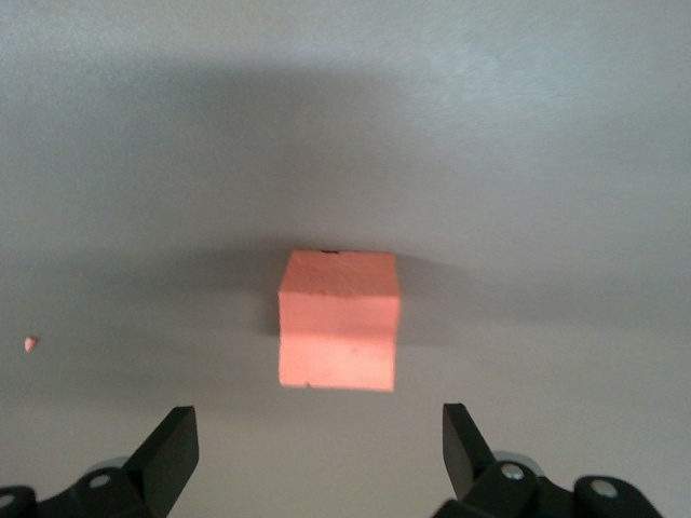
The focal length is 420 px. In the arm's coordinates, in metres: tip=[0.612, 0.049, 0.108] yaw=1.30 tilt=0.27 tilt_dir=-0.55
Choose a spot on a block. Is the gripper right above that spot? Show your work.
Block: at (337, 319)
Going straight down, the gripper lands at: (336, 325)
Error right in the image ≈ 0.000 m
Error up in the image ≈ 0.003 m
Image right, in the arm's axes = (cos(yaw), sin(yaw)) = (cos(1.30), sin(1.30)) = (0.267, 0.964)
Image up, in the arm's axes = (-sin(yaw), cos(yaw)) = (-0.964, 0.267)
Move = error right * image right + error up * image up = 0.000 * (0.267, 0.964) + 0.003 * (-0.964, 0.267) = (-0.003, 0.001) m
Goal = tip + move = (0.612, 0.049) + (-0.003, 0.001) = (0.609, 0.050) m
Length of the move = sqrt((-0.003)^2 + 0.001^2) = 0.003 m
Lined up (within 0.02 m)? 0.003 < 0.02, so yes
